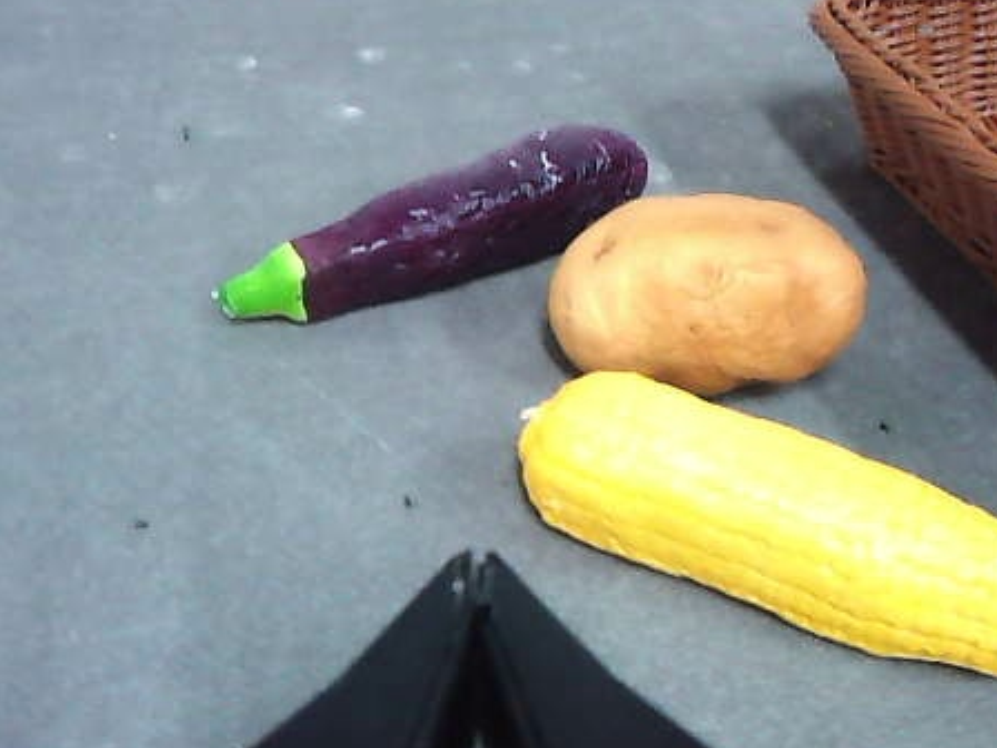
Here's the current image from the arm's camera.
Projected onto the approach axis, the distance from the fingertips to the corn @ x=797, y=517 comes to 4 inches.
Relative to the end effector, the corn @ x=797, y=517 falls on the right.
